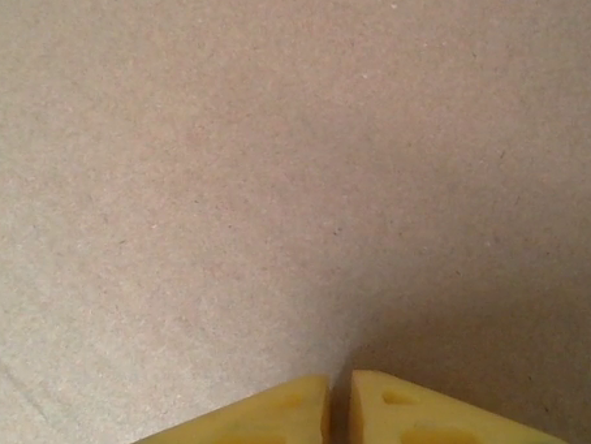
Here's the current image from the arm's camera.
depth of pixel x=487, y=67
around 9.1 cm
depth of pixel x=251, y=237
around 10.3 cm
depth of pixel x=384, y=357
around 9.4 cm
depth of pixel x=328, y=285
around 9.8 cm
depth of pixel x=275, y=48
around 10.5 cm
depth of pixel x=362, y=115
around 9.8 cm
